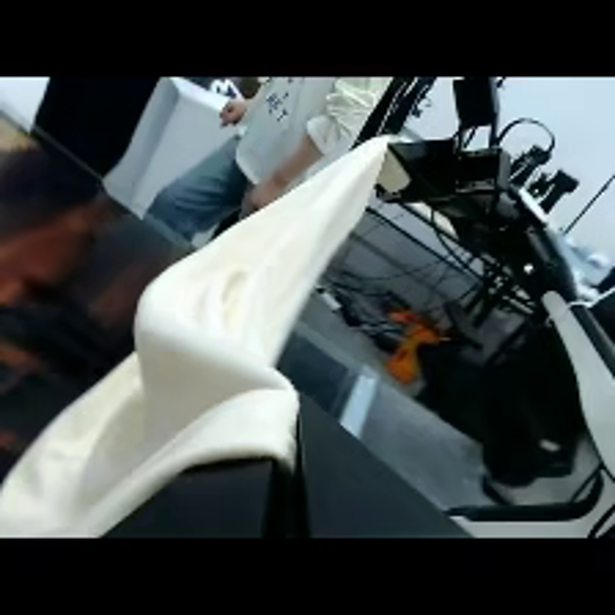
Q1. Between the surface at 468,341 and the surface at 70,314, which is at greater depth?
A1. surface at 468,341

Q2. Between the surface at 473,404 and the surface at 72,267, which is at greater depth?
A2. surface at 473,404

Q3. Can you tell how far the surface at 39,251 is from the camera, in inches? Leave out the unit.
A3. 40.4

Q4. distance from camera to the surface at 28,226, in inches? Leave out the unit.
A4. 41.7

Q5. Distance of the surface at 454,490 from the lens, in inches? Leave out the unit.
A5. 44.4

